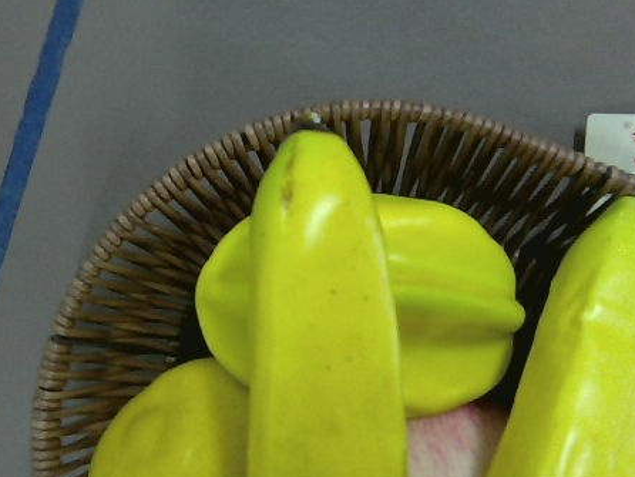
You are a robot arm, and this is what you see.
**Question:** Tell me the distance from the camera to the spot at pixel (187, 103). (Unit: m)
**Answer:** 0.253 m

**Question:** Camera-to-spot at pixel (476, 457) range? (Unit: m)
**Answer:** 0.200 m

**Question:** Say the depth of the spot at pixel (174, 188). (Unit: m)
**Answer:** 0.214 m

